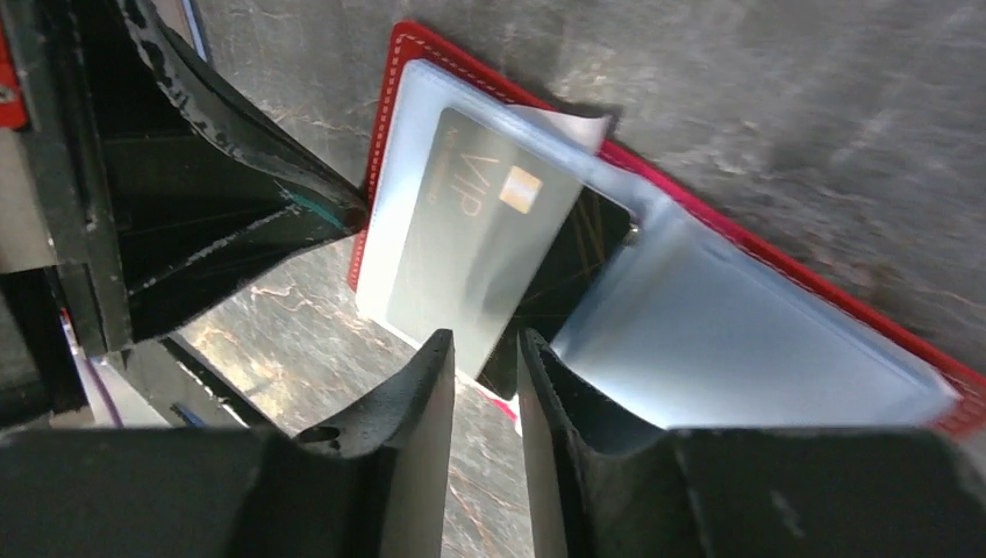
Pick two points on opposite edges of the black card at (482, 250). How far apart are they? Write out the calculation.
Real size ≈ 5.5 cm
Edge pixels: (415, 206), (572, 309)
Apparent size = √((572 - 415)² + (309 - 206)²) = 188 px
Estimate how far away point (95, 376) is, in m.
0.50
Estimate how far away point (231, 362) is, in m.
0.31
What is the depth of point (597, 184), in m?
0.12
